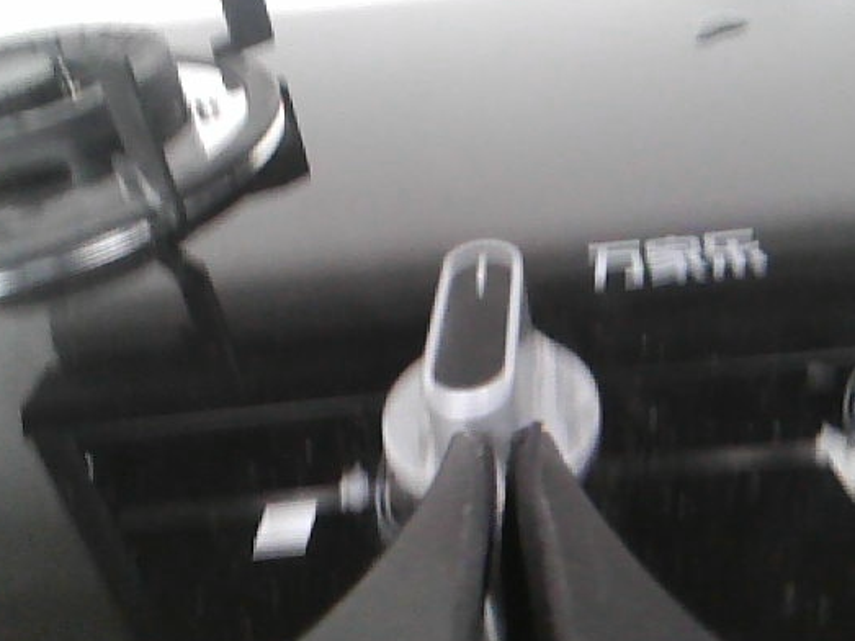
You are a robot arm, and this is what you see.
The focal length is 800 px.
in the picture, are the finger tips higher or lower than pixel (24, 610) higher
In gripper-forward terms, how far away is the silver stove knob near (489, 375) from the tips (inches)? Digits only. 0.8
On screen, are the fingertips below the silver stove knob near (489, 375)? yes
